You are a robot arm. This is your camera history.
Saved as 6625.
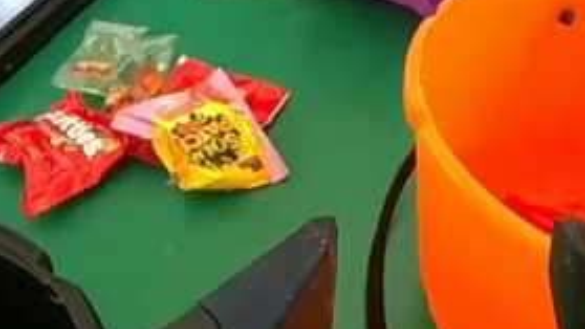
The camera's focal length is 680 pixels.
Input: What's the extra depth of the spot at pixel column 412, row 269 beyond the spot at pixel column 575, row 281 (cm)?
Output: 24.7 cm
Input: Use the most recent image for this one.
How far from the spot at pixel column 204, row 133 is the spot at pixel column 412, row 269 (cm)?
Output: 13.3 cm
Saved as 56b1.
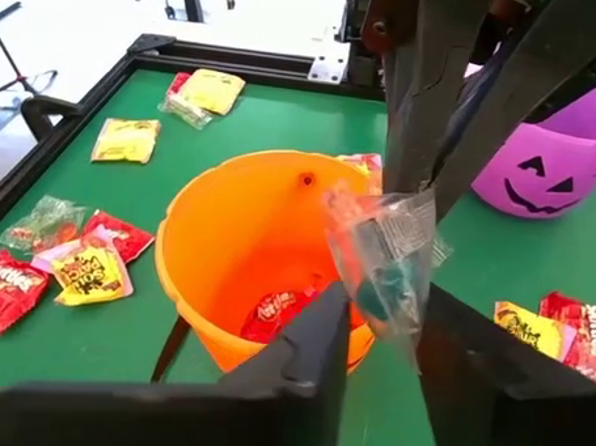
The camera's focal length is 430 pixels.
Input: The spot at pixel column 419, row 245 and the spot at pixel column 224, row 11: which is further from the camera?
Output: the spot at pixel column 224, row 11
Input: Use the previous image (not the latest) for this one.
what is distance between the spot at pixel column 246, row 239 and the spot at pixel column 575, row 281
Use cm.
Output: 27.4 cm
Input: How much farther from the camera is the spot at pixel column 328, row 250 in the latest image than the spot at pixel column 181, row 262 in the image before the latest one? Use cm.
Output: 5.4 cm
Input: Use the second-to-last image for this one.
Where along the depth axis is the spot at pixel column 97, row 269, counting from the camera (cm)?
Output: 35.0 cm
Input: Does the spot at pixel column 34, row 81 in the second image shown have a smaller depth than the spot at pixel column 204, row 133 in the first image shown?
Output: nope
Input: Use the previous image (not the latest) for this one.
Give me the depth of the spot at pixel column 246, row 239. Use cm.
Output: 35.6 cm
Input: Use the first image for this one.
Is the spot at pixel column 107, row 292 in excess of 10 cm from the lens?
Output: yep
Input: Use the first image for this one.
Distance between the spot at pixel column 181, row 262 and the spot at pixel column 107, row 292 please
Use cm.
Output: 3.7 cm
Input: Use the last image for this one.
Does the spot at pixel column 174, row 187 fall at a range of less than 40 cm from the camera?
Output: nope
